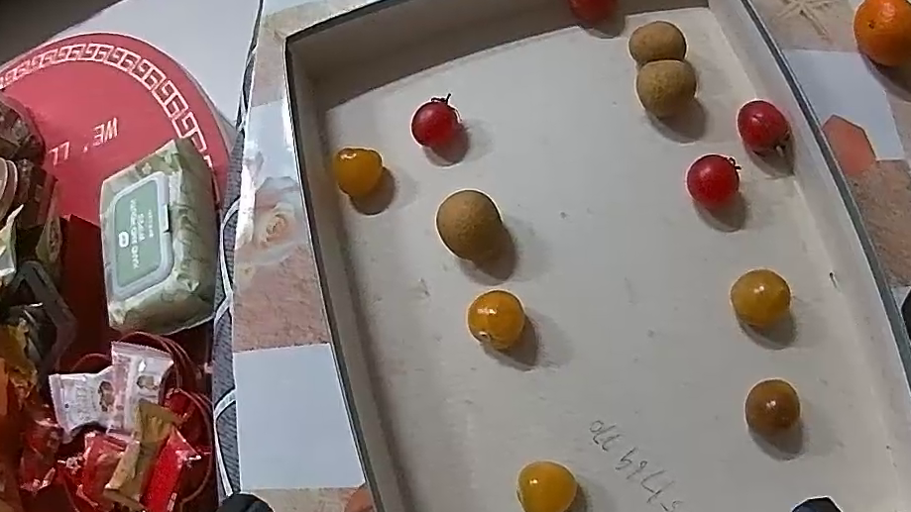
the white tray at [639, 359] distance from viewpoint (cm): 24.2
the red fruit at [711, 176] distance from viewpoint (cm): 23.8
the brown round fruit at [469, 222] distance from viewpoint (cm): 23.6
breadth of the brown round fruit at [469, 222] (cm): 2.4
